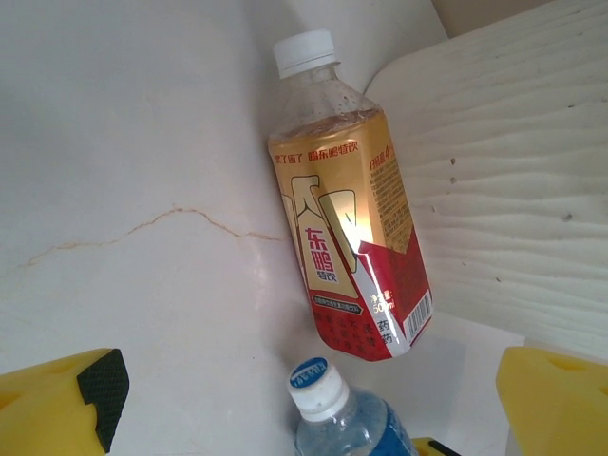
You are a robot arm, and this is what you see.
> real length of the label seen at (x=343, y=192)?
5 inches
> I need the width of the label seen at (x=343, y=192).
3 inches
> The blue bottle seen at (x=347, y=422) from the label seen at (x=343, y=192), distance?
5 inches
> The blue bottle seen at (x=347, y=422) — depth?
8 inches
